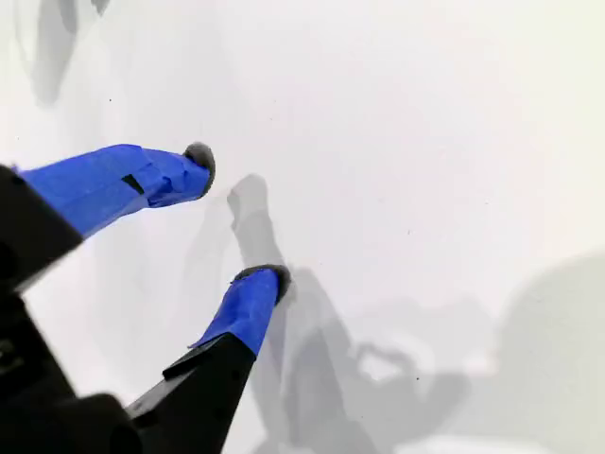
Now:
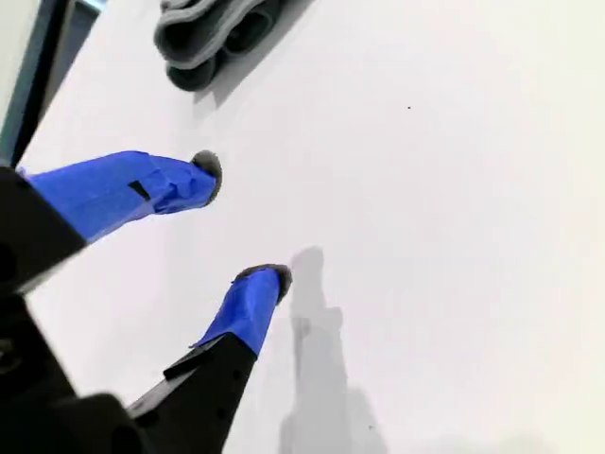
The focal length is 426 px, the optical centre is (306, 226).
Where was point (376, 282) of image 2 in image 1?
[407, 233]
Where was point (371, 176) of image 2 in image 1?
[377, 111]
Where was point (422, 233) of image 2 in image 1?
[455, 173]
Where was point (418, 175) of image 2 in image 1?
[438, 104]
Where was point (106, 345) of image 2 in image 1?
[91, 331]
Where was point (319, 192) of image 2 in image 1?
[311, 137]
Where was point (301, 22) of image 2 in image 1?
out of view
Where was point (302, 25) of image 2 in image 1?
out of view
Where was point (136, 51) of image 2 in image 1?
out of view
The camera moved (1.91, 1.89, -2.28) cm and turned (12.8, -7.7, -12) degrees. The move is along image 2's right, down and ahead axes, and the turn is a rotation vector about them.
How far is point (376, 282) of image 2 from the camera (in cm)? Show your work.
Same point in image 1: (407, 233)
Lens distortion: small
Without the rotation = (407, 233) rotated by (-12.8, 7.7, 12) degrees = (460, 361)
Disparity in x = 460 - 376 = 84 px
Pixels from centre = 460 - 306 = 154 px
Depth = (focal length · move right - pixels from centre · move ahead) / disparity = (426 · 1.91 - 154 · (-2.28)) / 84 = (813.66 - (-351.12)) / 84 = 1164.78 / 84 = 13.9 cm
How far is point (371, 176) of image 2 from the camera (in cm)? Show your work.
Same point in image 1: (377, 111)
Lens distortion: small
Without the rotation = (377, 111) rotated by (-12.8, 7.7, 12) degrees = (447, 229)
Disparity in x = 447 - 371 = 76 px
Pixels from centre = 447 - 306 = 141 px
Depth = (focal length · move right - pixels from centre · move ahead) / disparity = (426 · 1.91 - 141 · (-2.28)) / 76 = (813.66 - (-321.48)) / 76 = 1135.14 / 76 = 14.9 cm
